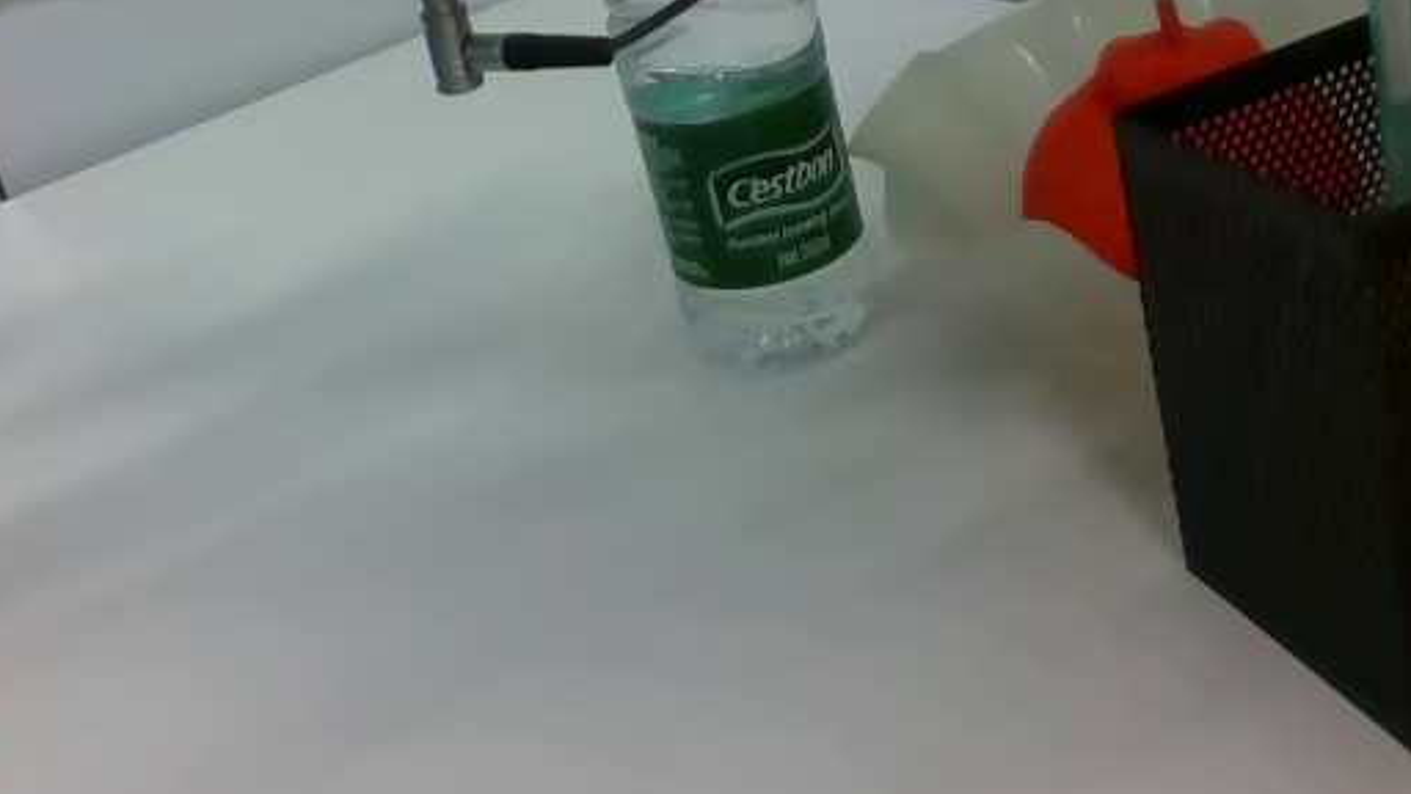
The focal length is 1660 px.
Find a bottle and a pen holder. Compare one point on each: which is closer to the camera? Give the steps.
Bottle: at (728, 95), depth: about 46.0 cm
Pen holder: at (1280, 268), depth: about 29.0 cm
Depths: 29.0 < 46.0
Closer: pen holder
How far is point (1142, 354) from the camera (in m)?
0.446
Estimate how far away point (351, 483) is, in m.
0.503
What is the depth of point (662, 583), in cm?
41.5
